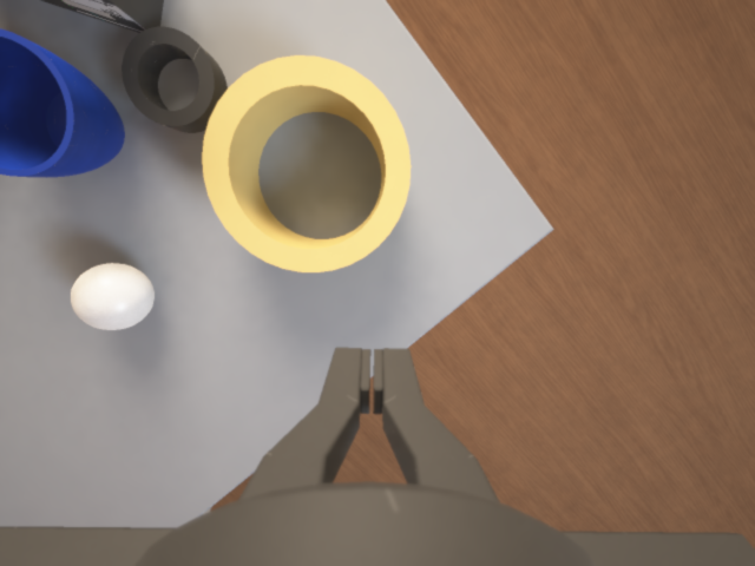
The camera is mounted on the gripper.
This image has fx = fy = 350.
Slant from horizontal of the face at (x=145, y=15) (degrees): 90 degrees
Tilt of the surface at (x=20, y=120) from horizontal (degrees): 73 degrees
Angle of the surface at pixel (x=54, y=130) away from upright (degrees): 89 degrees
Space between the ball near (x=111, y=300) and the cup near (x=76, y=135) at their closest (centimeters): 5cm
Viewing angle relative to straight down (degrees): 13 degrees
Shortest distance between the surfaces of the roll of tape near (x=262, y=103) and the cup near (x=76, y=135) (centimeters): 6cm
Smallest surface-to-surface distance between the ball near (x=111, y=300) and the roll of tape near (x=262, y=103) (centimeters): 7cm
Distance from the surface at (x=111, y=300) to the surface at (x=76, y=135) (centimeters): 8cm
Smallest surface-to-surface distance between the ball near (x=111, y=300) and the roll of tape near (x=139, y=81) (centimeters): 8cm
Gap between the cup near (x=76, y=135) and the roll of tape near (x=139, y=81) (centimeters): 1cm
